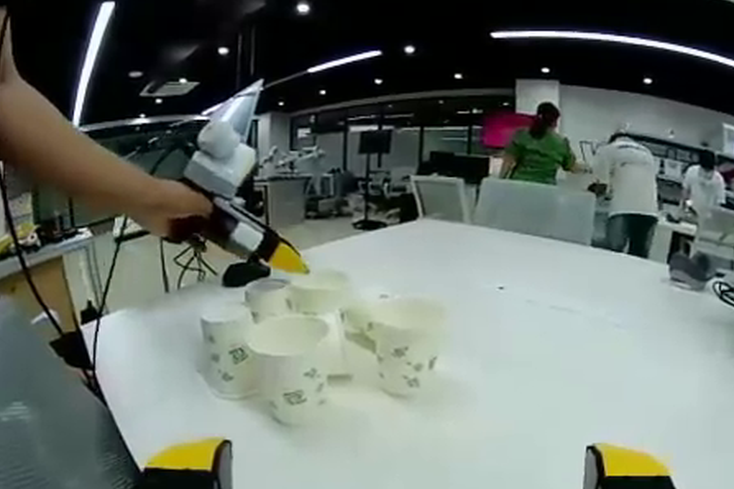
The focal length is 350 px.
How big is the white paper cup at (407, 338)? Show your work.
True span: about 10.0 cm
Opposite edges: (407, 297), (407, 396)
Span in the image = 396 - 297 = 99 px
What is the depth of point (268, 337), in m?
0.28
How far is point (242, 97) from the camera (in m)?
0.61
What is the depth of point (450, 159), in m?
4.62
